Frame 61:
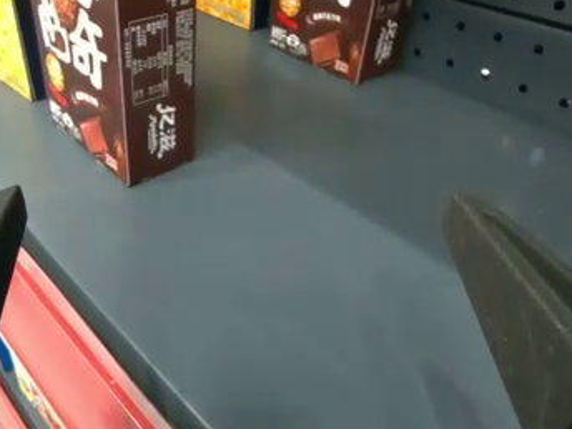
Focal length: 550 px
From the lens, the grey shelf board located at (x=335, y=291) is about 256 mm away.
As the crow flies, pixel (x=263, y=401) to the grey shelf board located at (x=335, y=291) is 67 mm.
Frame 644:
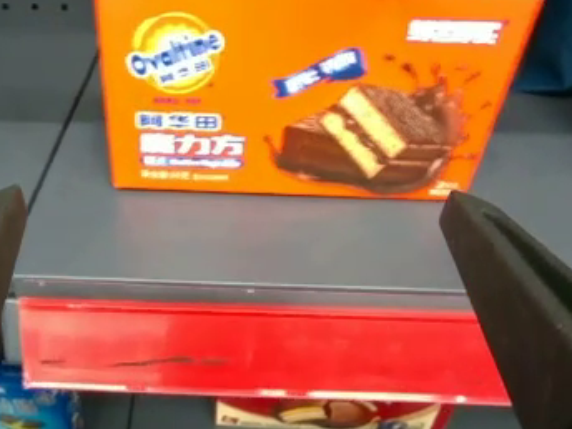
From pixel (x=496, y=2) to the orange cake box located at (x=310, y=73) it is 78 mm.
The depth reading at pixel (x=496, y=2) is 236 mm.
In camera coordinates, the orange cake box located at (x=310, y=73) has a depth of 248 mm.
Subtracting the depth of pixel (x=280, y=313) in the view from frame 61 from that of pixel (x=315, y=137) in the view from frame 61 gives 112 mm.
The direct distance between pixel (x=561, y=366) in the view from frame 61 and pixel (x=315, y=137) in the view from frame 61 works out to 275 mm.
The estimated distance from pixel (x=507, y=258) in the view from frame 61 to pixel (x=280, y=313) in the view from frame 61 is 147 mm.
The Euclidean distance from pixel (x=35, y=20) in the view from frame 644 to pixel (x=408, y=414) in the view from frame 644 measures 559 mm.
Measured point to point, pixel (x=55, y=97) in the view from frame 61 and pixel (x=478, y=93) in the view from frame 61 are 300 mm apart.
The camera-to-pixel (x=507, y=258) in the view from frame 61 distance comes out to 107 mm.
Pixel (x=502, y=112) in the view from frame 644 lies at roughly 381 mm from the camera.
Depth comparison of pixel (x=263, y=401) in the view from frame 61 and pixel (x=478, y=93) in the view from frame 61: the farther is pixel (x=478, y=93) in the view from frame 61.
